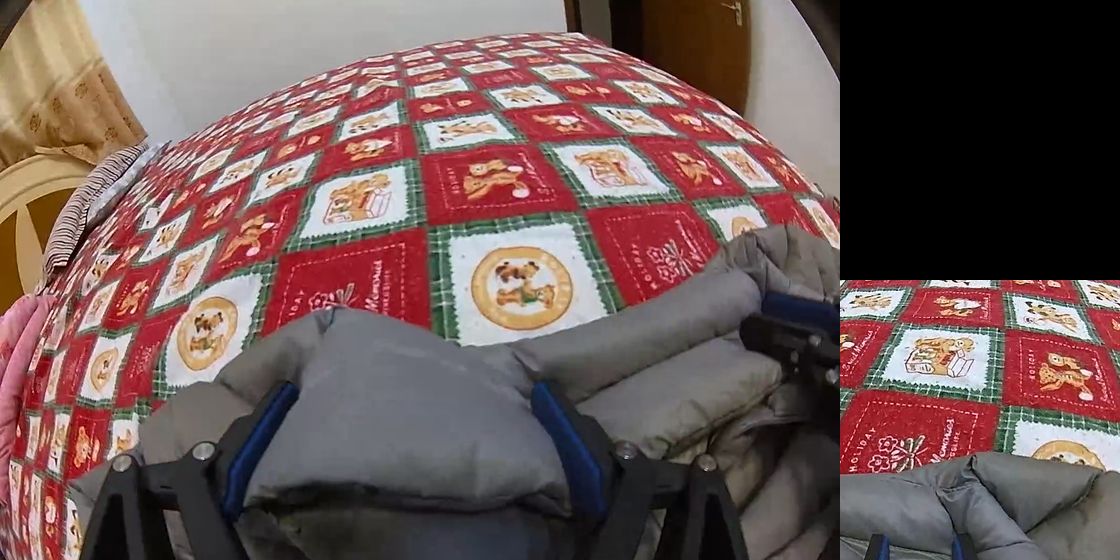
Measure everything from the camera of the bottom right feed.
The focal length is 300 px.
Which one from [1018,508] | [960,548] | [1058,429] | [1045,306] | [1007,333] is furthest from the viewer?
[1045,306]

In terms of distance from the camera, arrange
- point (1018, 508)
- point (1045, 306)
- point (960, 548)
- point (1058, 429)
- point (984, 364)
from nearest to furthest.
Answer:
1. point (960, 548)
2. point (1018, 508)
3. point (1058, 429)
4. point (984, 364)
5. point (1045, 306)

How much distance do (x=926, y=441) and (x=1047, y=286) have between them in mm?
276

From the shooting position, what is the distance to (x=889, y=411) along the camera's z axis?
0.18m

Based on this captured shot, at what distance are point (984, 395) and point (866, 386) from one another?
0.262 feet

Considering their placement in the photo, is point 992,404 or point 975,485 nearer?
point 975,485

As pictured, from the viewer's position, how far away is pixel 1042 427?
0.18 meters

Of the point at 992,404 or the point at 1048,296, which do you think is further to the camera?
the point at 1048,296

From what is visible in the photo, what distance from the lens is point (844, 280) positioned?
1.144 ft

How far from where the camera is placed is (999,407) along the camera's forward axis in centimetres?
18.7

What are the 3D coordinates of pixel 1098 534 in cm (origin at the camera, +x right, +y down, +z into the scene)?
(4.9, 4.3, 10.7)

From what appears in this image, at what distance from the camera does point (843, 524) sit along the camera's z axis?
10.3cm

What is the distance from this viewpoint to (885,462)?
152mm

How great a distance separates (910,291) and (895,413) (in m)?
0.20

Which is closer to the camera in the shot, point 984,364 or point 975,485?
point 975,485

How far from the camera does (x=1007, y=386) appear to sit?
20.2 centimetres

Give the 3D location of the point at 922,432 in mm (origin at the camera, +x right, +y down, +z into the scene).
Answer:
(-32, 7, 168)

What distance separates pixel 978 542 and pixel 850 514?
0.05m

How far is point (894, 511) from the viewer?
10.7 centimetres

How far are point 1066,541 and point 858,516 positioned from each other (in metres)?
0.08

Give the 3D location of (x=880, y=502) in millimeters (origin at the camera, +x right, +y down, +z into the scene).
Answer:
(-38, 31, 108)

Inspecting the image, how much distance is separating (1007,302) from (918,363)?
0.14 m

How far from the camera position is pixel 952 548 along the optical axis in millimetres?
101
